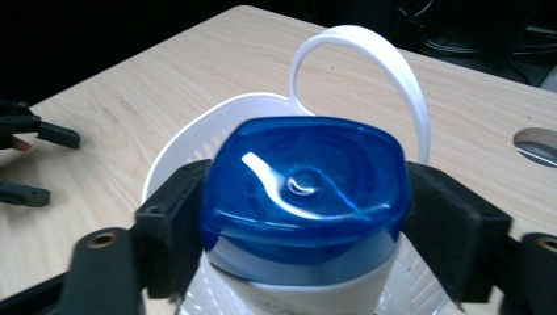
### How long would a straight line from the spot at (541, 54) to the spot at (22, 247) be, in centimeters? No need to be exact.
About 185 cm, straight-line.

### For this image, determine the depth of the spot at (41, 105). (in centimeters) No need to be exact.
Looks like 42 cm.

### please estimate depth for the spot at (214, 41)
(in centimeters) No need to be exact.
About 48 cm.

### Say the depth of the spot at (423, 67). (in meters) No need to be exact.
The depth is 0.35 m.

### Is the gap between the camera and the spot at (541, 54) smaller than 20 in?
no

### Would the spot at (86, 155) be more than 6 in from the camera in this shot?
yes

